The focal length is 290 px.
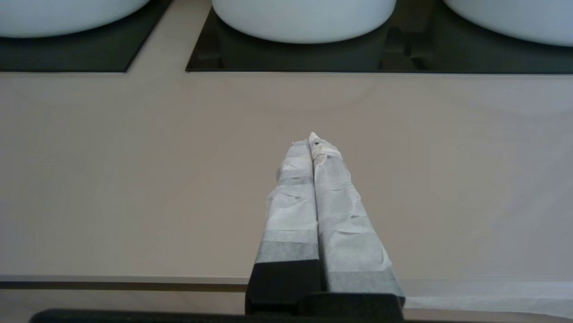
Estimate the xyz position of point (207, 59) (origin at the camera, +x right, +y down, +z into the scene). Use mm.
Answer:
(-113, -145, 405)

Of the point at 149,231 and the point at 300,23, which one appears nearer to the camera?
the point at 149,231

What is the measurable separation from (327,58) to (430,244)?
27.5cm

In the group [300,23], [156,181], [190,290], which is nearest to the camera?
[190,290]

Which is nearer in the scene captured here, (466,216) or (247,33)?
(466,216)

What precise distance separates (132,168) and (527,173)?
0.391m

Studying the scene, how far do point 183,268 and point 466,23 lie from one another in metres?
0.522

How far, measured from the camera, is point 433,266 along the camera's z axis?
0.739ft

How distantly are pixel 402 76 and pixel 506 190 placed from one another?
18.2cm

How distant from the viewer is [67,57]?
41.5 cm

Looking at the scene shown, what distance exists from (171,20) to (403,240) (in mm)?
487

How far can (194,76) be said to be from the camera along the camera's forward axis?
38.5 centimetres

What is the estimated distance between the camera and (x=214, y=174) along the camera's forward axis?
0.285 metres

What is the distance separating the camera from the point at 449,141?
304mm

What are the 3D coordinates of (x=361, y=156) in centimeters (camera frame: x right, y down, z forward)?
(7.4, -0.6, 29.4)

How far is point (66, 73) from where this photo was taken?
393mm

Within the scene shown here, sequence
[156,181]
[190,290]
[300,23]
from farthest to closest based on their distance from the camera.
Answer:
[300,23], [156,181], [190,290]

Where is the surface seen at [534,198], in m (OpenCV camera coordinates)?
(0.225, 0.032, 0.260)

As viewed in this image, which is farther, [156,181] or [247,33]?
[247,33]

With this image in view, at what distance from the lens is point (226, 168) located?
28.9 centimetres

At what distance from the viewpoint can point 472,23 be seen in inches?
17.55

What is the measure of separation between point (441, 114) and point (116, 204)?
35.5 centimetres

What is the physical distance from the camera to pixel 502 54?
0.395 meters
